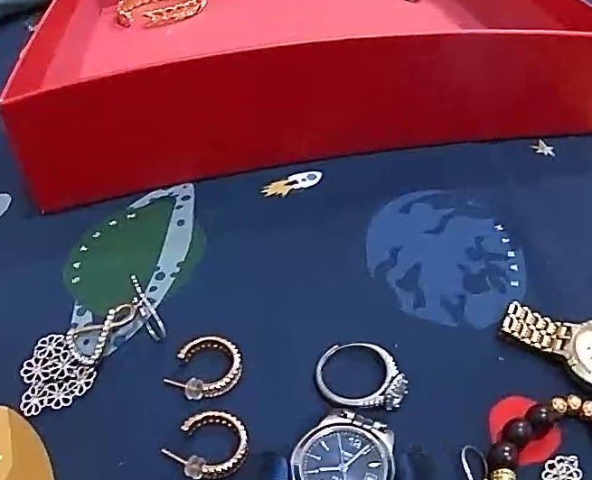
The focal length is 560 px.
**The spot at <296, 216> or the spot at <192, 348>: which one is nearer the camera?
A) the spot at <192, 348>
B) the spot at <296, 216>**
A

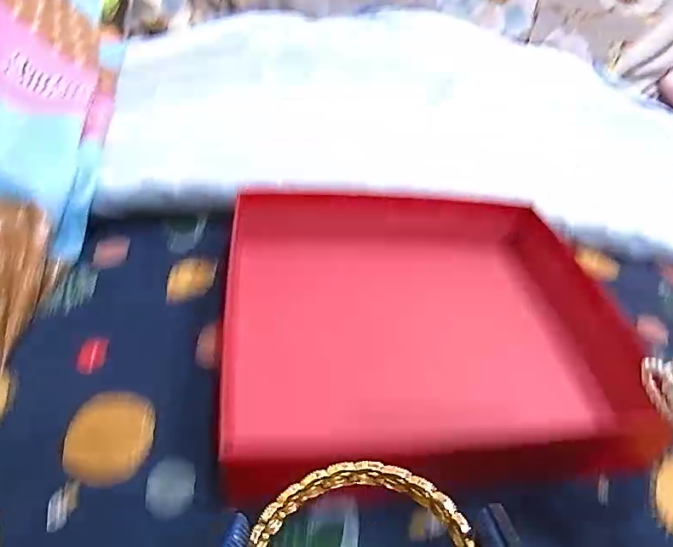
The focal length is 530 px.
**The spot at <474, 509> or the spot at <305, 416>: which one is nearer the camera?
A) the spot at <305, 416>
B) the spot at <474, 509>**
B

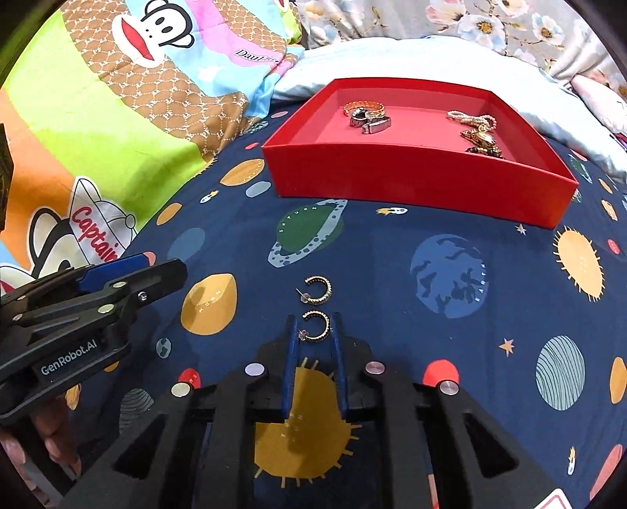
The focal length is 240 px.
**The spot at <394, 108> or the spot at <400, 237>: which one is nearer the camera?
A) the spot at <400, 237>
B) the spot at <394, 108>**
A

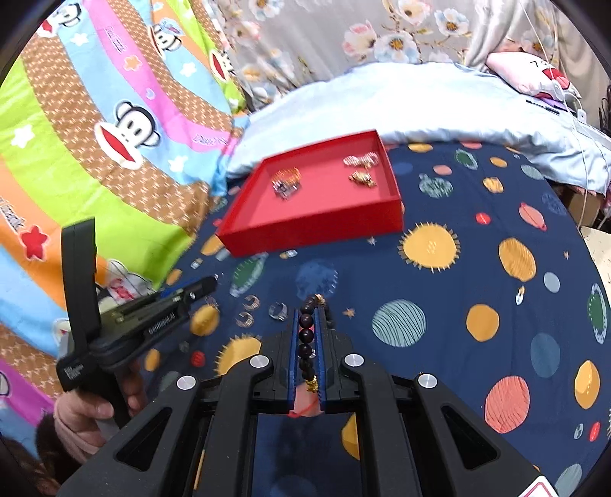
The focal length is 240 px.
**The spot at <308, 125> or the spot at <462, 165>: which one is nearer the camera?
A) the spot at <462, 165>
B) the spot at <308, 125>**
A

